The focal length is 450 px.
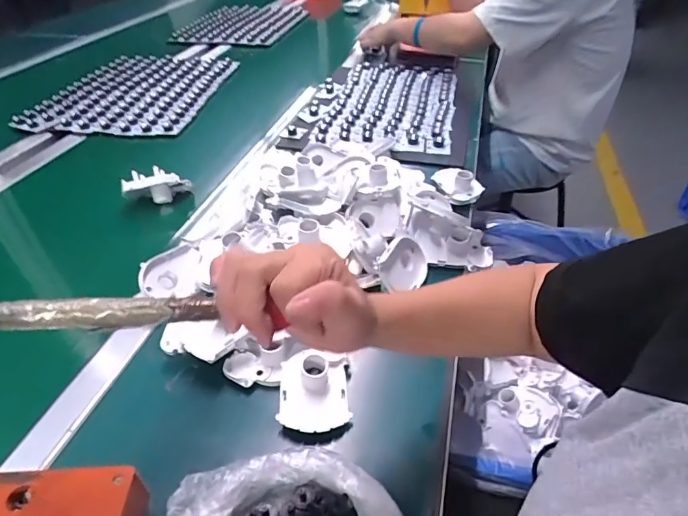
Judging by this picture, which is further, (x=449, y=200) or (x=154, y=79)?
(x=154, y=79)

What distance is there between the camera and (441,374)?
0.433 m

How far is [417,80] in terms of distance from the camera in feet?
3.362

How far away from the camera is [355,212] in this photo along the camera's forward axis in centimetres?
62.9

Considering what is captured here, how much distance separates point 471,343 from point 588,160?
92.7cm

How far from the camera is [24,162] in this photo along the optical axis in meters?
0.848

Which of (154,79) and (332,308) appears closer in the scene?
(332,308)

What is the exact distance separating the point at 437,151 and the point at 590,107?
0.486 metres

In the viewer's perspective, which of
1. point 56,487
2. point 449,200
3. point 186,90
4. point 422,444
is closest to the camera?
point 56,487

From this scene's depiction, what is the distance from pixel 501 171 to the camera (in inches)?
44.36

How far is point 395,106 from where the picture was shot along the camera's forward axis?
3.080ft

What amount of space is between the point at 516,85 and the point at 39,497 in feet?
3.485

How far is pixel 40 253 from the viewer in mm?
872

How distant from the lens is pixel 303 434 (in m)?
0.414

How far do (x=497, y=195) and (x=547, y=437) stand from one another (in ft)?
2.368

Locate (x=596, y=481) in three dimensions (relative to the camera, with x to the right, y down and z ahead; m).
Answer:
(0.141, 0.125, 0.248)

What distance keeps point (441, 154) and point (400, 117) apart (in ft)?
0.478

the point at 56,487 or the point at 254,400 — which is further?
the point at 254,400

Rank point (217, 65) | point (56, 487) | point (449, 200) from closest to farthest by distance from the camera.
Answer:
1. point (56, 487)
2. point (449, 200)
3. point (217, 65)

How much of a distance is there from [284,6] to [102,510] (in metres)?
1.638

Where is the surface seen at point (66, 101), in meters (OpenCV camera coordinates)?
(-0.607, -0.344, 0.975)

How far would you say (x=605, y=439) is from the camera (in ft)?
0.864

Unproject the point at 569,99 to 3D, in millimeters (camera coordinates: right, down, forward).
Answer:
(522, -367, 1030)
